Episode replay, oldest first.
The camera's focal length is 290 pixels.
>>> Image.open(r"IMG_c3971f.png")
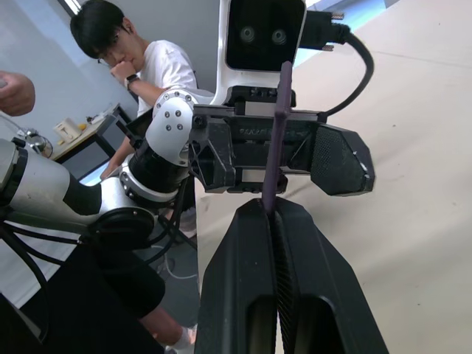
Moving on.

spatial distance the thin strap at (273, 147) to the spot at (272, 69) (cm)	9.1
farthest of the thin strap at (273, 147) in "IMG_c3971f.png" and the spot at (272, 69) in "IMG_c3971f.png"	spot at (272, 69) in "IMG_c3971f.png"
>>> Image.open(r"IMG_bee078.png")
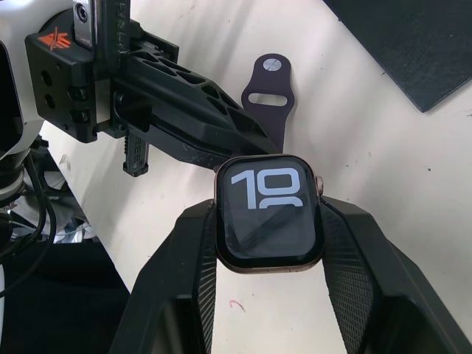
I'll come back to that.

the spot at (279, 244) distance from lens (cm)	8.5
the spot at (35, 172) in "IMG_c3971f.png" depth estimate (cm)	25.2
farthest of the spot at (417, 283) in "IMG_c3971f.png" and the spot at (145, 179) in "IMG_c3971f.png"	spot at (145, 179) in "IMG_c3971f.png"
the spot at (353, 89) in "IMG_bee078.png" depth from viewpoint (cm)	14.6
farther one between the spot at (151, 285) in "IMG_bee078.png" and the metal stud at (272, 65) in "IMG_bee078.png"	metal stud at (272, 65) in "IMG_bee078.png"
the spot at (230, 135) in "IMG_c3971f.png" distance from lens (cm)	14.1
